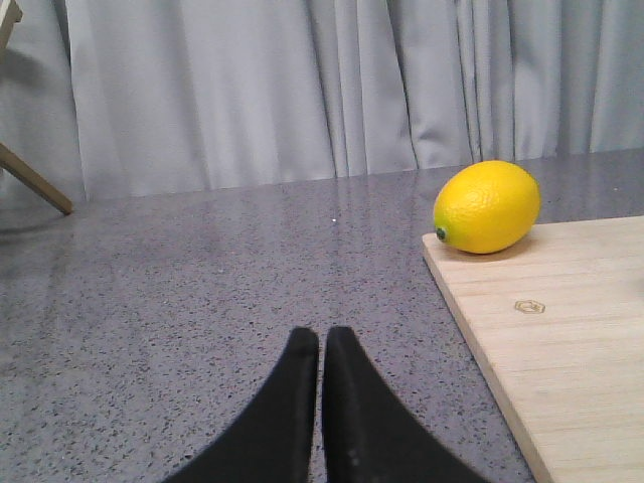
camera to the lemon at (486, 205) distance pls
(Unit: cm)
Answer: Somewhere near 35.0cm.
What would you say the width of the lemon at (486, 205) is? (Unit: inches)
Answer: I'd say 3.0in.
